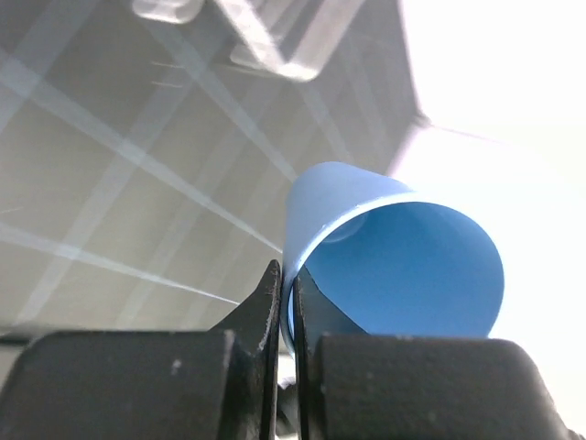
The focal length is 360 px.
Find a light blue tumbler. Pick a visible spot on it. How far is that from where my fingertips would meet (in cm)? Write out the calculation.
Where the fingertips would meet: at (285, 266), depth ≈ 14.9 cm
Light blue tumbler: at (397, 258), depth ≈ 20.5 cm
Ahead = object depth - fingertip depth = 20.5 - 14.9 = 5.6 cm
Right of the fingertips ≈ 6.3 cm
Down from the fingertips ≈ 0.3 cm
Straight-line distance = √(ahead² + right² + down²) = √(5.6² + 6.3² + 0.3²) = 8.4 cm
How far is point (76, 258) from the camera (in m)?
0.339
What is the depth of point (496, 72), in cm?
74.7
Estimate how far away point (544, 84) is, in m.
0.721
